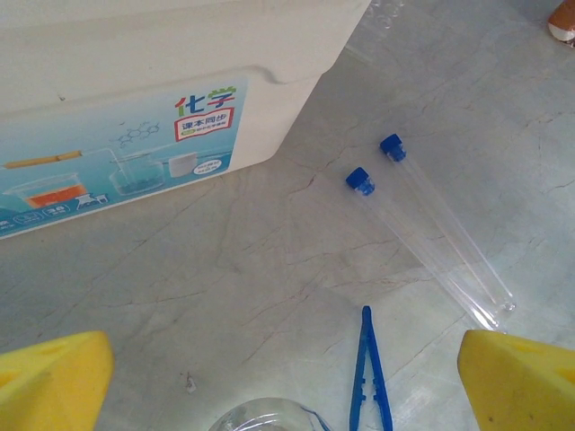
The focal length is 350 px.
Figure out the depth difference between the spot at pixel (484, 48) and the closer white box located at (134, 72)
It's 0.253 meters deeper.
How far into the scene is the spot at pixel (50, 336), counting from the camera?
The depth is 0.197 meters.
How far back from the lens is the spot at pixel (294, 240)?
It's roughly 0.249 meters from the lens.
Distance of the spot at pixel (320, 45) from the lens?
I'd estimate 0.148 meters.
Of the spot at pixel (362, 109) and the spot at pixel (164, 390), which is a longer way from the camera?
The spot at pixel (362, 109), it's more distant.
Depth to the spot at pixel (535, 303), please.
Estimated at 0.273 meters.
